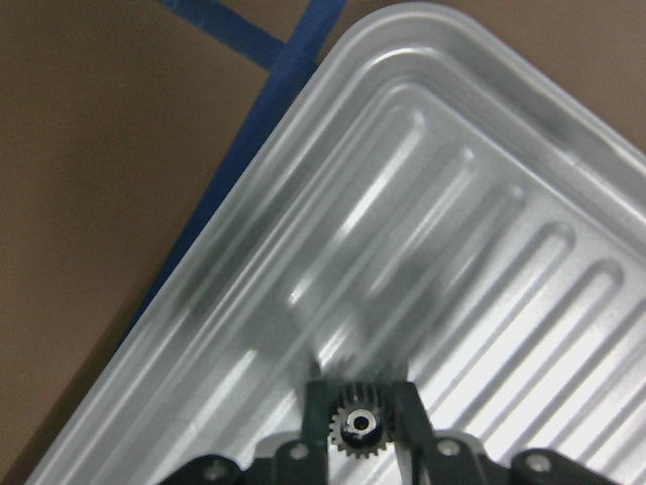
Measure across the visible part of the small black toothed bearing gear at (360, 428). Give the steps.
Real size ≈ 2.2 cm
Opposite edges: (360, 383), (360, 457)
Size in the image = 457 − 383 = 74 px
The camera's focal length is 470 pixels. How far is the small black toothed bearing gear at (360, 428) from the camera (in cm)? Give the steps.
Depth = focal length × real size ÷ size in the image = 470 × 2.2 ÷ 74 = 14.0 cm
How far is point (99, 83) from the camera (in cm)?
14.8
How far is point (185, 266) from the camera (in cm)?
14.4
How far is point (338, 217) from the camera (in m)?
0.15
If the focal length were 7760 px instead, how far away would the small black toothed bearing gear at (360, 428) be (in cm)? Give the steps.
Depth = focal length × real size ÷ size in the image = 7760 × 2.2 ÷ 74 = 230.7 cm
